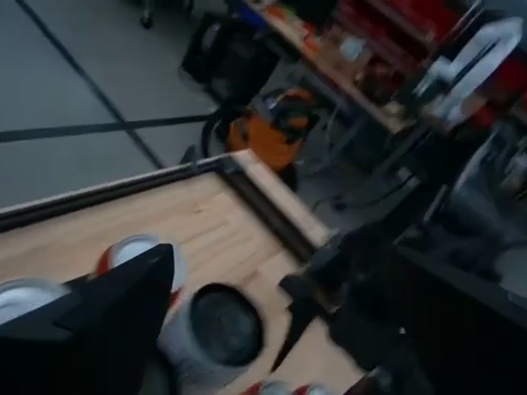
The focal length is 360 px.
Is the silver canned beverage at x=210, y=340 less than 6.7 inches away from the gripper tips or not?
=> Yep
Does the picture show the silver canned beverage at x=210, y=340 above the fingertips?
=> Nope
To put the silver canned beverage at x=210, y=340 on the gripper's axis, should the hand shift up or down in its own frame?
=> Down
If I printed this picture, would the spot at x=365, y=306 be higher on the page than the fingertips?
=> Nope
